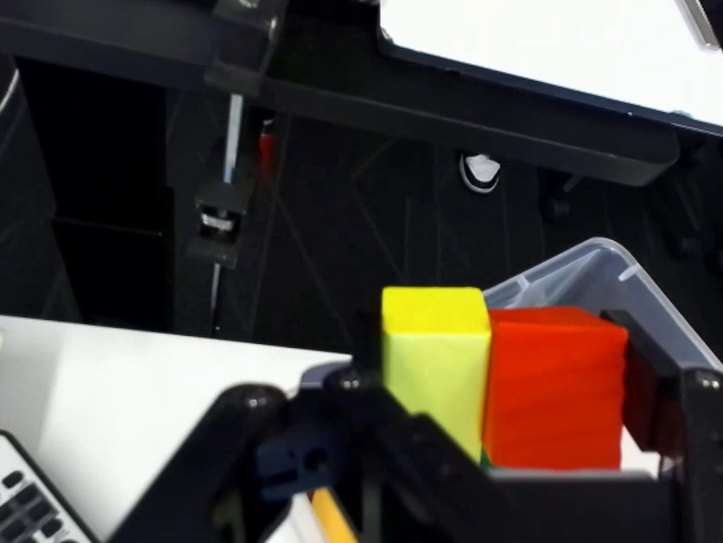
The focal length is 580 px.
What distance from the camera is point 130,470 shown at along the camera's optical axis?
273 mm

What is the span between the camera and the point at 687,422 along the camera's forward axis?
97mm

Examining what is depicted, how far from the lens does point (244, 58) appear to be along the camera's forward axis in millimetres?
210

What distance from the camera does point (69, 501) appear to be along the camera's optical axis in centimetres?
26.1

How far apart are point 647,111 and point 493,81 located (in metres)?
0.079

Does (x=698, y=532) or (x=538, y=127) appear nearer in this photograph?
(x=698, y=532)

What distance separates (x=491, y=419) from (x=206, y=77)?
0.149 m

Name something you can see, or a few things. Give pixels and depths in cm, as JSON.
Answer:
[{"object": "red block", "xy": [557, 390], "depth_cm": 14.1}, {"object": "yellow block", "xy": [435, 368], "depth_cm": 14.1}]

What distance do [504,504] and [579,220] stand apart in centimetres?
137.6

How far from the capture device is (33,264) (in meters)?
1.054

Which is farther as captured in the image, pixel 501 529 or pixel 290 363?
pixel 290 363

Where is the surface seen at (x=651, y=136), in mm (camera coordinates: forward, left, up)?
(275, -138, 64)

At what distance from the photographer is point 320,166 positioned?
1287 millimetres

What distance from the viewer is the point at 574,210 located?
136.6 cm

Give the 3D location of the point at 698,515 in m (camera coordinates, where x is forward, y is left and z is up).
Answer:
(0.074, -0.044, -0.032)

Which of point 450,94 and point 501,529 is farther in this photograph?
point 450,94

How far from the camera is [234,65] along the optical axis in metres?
0.207

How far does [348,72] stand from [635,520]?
0.647 feet
